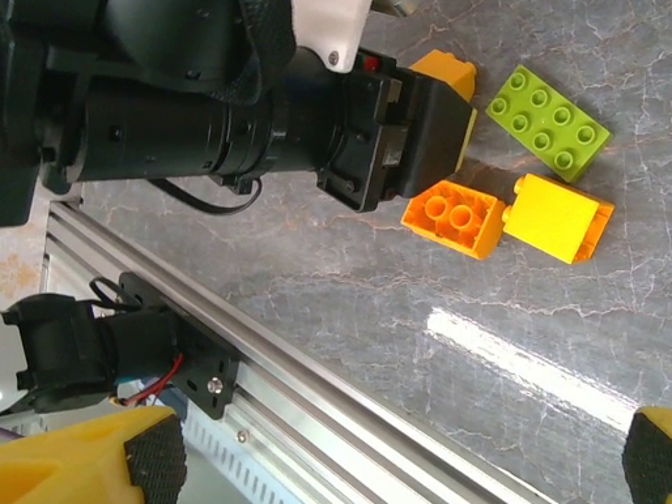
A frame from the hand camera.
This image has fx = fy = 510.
Which direction, as seen by the camera, would carry the studded orange brick seen at (x=454, y=218) toward the smooth orange brick seen at (x=558, y=216) rather than away from it: right or left?
Answer:
right
If the robot must leave behind whichever item appears nearer the top of the photo, which of the flat green brick seen at (x=548, y=123) or the studded orange brick seen at (x=454, y=218) does it take?
Answer:
the studded orange brick
If the image were flipped vertically, which would be further left, the studded orange brick seen at (x=454, y=218) or the smooth orange brick seen at (x=558, y=216)?
Answer:
the studded orange brick
